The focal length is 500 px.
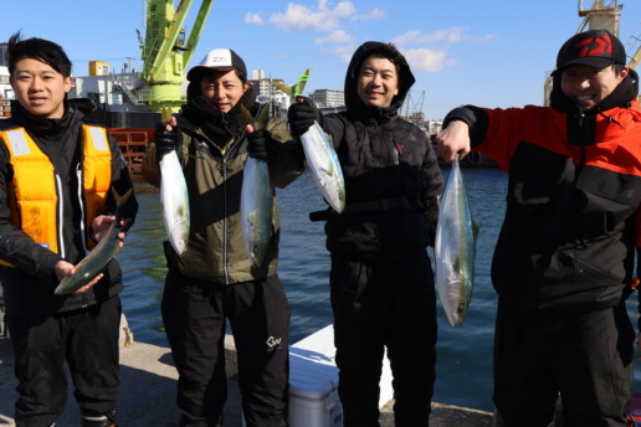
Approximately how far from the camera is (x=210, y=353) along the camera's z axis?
3125mm

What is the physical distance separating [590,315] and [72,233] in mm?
2826

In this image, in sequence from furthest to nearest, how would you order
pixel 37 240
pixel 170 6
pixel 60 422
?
pixel 170 6 > pixel 60 422 > pixel 37 240

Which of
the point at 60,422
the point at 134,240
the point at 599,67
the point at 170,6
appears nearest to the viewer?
the point at 599,67

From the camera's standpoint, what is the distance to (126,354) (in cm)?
510

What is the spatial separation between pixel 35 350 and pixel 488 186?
102 feet

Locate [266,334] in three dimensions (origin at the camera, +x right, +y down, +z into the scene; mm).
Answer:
(-335, 749, 3088)

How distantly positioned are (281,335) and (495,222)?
1681cm

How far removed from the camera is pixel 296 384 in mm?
3275

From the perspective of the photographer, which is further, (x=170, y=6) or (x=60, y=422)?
(x=170, y=6)

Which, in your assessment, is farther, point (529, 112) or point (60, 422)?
point (60, 422)

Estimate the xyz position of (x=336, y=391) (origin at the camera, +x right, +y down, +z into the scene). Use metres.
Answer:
(0.10, 1.20, 3.37)

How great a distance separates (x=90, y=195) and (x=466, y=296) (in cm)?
223

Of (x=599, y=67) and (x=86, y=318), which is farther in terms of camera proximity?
(x=86, y=318)

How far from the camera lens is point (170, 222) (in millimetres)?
2662

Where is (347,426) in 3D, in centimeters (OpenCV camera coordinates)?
(17, 135, 316)

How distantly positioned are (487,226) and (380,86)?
1587 centimetres

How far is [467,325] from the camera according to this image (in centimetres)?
907

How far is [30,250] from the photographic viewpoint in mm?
2620

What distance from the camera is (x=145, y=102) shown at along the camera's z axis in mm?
37069

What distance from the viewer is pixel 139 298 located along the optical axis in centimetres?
1094

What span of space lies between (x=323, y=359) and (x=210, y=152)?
1746mm

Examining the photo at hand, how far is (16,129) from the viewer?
9.25ft
